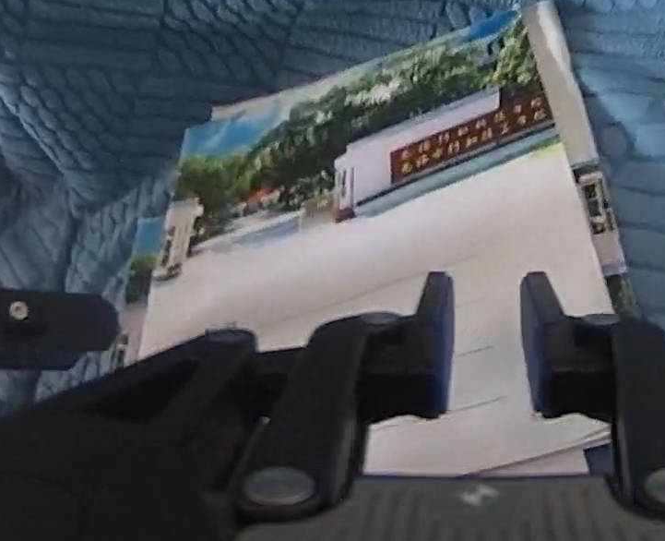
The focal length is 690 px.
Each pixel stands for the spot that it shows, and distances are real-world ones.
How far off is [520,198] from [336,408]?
4.47 inches

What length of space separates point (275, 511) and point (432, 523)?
0.014 metres

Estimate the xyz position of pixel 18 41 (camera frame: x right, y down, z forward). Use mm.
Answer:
(-136, -87, 257)

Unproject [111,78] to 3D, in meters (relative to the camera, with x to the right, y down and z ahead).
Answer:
(-0.095, -0.075, 0.270)

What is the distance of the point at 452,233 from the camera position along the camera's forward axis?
0.588 ft

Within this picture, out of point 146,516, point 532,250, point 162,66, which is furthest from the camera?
point 162,66

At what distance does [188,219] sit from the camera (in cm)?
25.0

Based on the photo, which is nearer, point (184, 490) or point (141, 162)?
point (184, 490)

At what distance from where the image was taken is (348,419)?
76 millimetres

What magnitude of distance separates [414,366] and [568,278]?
0.074m

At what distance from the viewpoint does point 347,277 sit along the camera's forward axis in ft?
0.592

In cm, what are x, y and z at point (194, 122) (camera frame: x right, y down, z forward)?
(-6.0, -6.0, 28.3)

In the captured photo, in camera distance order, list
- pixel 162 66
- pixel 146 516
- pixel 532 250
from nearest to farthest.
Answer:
pixel 146 516 < pixel 532 250 < pixel 162 66

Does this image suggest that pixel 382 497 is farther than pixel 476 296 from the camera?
No

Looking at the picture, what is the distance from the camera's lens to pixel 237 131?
0.266 metres

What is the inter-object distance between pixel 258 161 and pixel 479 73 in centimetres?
8.6

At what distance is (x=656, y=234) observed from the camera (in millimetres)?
143

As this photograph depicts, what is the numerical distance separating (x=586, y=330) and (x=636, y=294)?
52mm

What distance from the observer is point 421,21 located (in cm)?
23.6

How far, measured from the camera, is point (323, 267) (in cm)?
19.0

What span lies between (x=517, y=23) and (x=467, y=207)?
0.079m

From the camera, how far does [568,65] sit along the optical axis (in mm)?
192

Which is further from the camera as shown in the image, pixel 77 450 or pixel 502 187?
pixel 502 187
